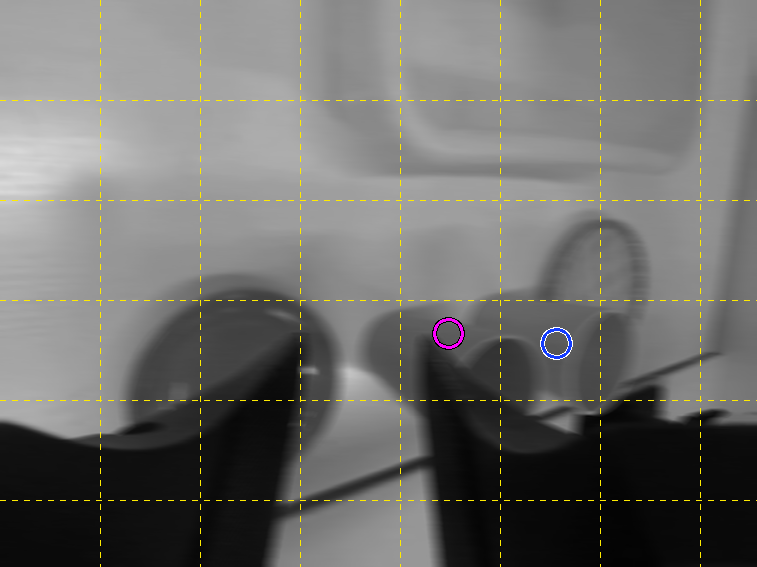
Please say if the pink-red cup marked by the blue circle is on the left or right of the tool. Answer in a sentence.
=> With the gripper as reference, the pink-red cup marked by the blue circle sits to the right.
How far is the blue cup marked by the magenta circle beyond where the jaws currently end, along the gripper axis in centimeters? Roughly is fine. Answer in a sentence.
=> The forward offset of the blue cup marked by the magenta circle from the gripper's fingertips along the tool axis is 10 cm.
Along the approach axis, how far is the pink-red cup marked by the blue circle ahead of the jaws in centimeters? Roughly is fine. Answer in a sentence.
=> The forward offset of the pink-red cup marked by the blue circle from the gripper's fingertips along the tool axis is 11 cm.
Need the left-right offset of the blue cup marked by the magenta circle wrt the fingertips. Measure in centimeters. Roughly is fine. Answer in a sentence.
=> The left-right offset of the blue cup marked by the magenta circle with respect to the end effector is 5 cm to the right.
